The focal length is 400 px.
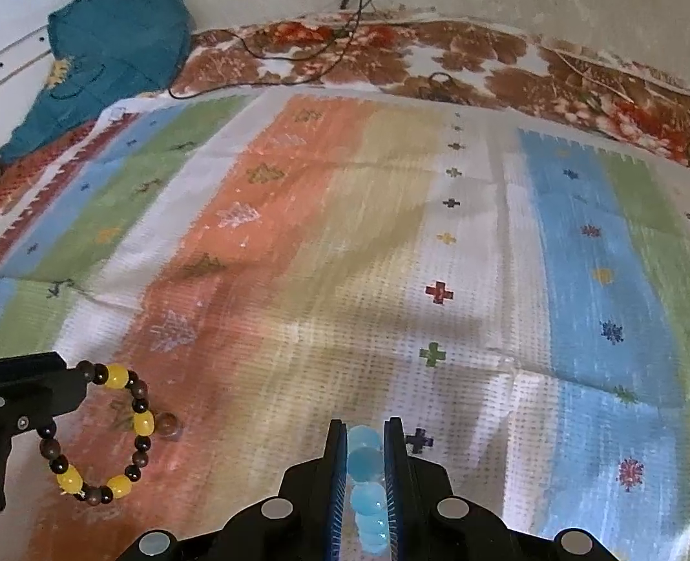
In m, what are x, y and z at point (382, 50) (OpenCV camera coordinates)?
(0.061, -0.438, 0.658)

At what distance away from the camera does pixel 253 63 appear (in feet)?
2.212

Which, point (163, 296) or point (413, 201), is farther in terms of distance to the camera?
point (413, 201)

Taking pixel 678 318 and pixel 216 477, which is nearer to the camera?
pixel 216 477

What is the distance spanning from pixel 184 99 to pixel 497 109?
0.513 meters

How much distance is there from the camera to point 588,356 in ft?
0.792

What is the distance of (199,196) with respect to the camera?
1.275 feet

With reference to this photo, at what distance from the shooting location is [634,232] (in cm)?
34.0

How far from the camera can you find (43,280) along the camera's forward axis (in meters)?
0.327

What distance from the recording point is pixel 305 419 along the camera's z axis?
0.748 feet

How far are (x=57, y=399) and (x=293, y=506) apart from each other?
0.108 metres

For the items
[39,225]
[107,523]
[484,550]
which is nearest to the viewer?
[484,550]

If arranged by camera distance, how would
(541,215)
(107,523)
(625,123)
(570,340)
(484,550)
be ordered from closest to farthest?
1. (484,550)
2. (107,523)
3. (570,340)
4. (541,215)
5. (625,123)

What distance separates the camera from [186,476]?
20.7cm

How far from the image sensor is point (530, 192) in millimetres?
375

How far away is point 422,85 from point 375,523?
620 mm

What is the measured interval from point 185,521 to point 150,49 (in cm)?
86.8

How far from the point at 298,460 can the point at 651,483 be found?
0.228m

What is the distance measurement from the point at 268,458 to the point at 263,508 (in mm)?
152

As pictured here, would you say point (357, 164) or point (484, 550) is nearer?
point (484, 550)

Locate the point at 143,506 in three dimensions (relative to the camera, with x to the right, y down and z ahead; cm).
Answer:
(-12.7, 13.1, 19.1)

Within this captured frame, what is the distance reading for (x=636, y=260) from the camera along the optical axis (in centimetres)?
31.0

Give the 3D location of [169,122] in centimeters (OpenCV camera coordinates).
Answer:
(-27.2, -25.3, 54.4)
